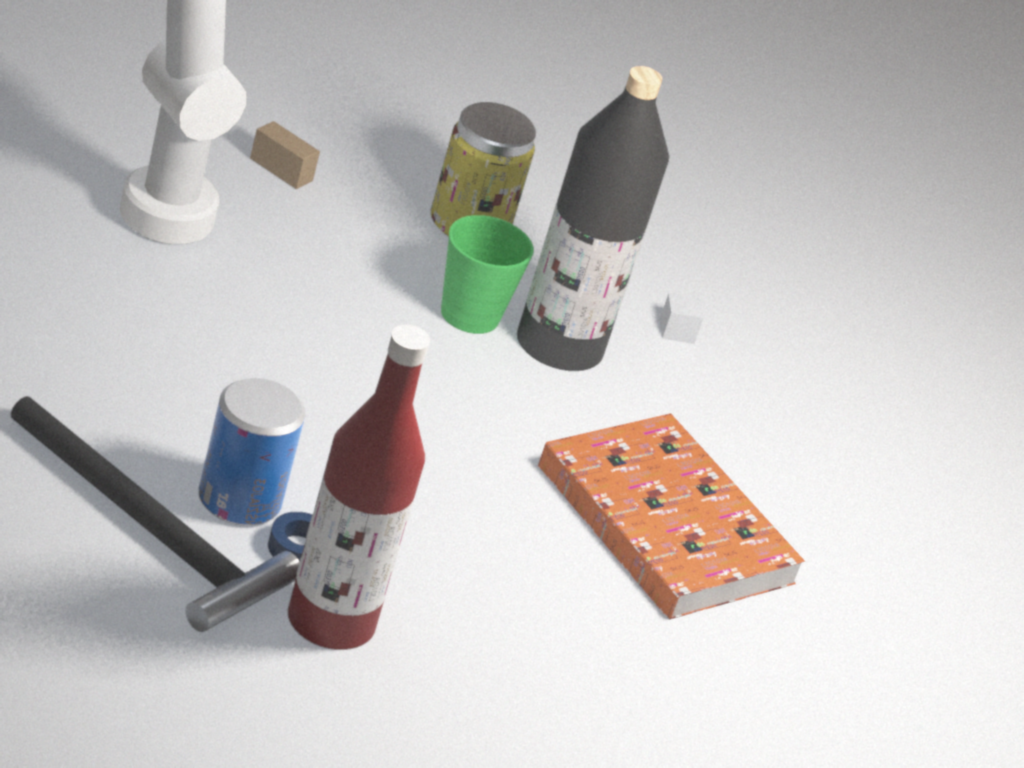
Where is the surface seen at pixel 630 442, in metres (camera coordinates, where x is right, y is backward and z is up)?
(0.109, -2.624, -0.054)

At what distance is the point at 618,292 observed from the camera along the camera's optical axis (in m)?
2.70

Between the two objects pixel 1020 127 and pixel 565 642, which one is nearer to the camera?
pixel 565 642

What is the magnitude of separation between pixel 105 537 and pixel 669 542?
0.50 metres

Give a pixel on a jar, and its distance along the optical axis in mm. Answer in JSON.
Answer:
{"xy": [484, 165], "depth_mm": 2799}

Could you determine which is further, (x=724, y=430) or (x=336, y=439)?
(x=724, y=430)

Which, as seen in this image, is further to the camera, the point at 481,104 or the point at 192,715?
the point at 481,104

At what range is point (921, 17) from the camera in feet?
11.43

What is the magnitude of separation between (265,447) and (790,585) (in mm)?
505

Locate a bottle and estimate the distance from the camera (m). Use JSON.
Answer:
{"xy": [363, 507], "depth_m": 2.261}

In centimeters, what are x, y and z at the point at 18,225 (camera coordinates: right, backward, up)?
(-46.8, -270.5, 15.0)

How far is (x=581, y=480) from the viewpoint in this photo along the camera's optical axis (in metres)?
2.56

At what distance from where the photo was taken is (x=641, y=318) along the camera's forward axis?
9.303 feet

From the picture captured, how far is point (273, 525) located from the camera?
242.8 centimetres

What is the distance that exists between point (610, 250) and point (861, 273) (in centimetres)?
44.3

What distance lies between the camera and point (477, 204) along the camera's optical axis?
2.83 meters

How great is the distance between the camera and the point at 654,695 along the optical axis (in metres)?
2.41

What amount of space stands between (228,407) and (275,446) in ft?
0.17

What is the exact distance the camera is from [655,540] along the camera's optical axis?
252.1 cm
